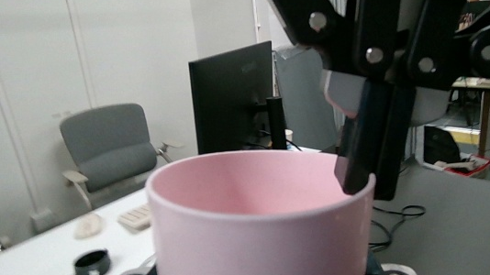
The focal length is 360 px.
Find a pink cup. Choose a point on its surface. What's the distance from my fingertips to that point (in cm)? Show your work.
Where the fingertips would meet: at (274, 258), depth ≈ 16.4 cm
Pink cup: at (261, 239), depth ≈ 8.1 cm
Forward = object depth − fingertip depth = 8.1 − 16.4 = -8.3 cm
Right of the fingertips ≈ 0.2 cm
Down from the fingertips ≈ -3.6 cm
Straight-line distance = √(forward² + right² + down²) = √((-8.3)² + 0.2² + (-3.6)²) = 9.0 cm
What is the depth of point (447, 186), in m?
1.07
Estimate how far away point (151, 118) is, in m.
2.40
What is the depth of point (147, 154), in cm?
209.8
